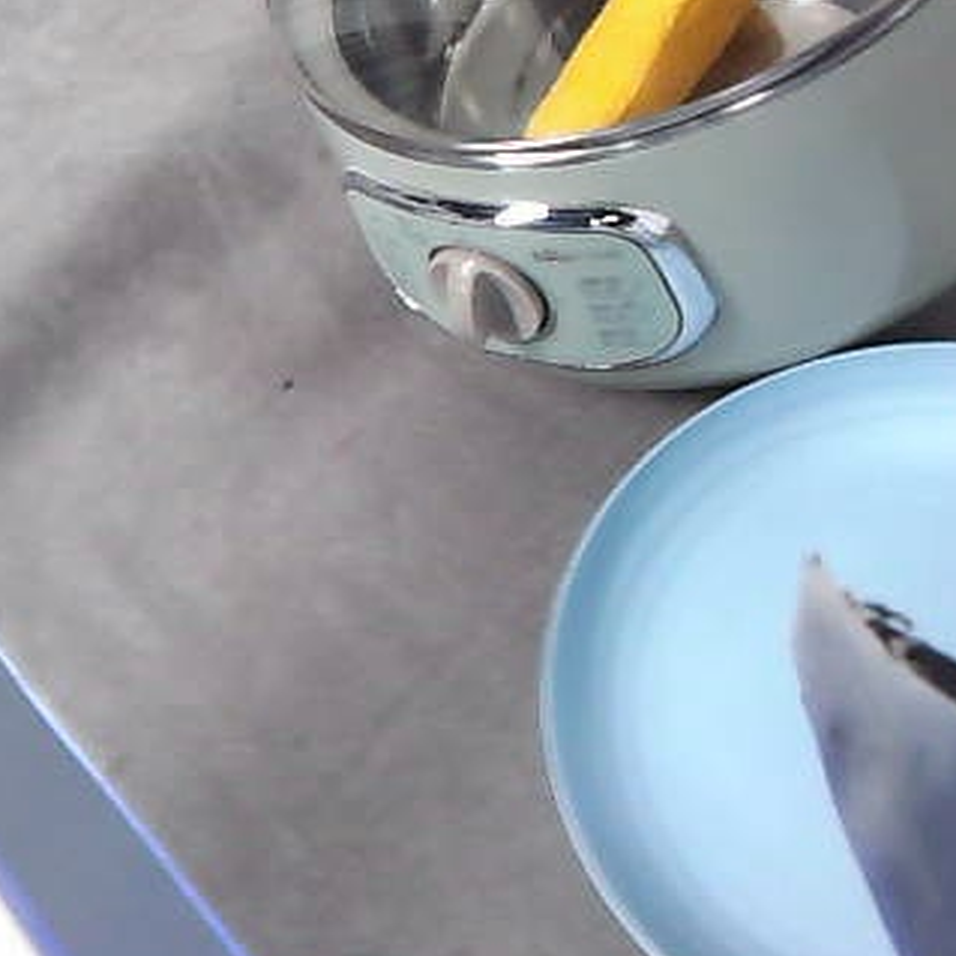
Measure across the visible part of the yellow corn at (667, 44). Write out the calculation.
True size ≈ 4.1 cm
Opposite edges: (603, 6), (708, 69)
Size in pixels = sqrt((708 - 603)^2 + (69 - 6)^2) = 122 px
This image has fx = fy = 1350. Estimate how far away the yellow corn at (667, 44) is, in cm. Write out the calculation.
Distance from the camera = focal length * true size / size in pixels = 1350 * 4.1 / 122 = 45.4 cm
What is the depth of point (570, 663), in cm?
40.5
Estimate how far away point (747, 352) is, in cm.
41.4
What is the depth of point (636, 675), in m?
0.405
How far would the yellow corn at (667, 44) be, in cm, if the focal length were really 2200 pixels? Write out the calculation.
Distance from the camera = focal length * true size / size in pixels = 2200 * 4.1 / 122 = 73.9 cm
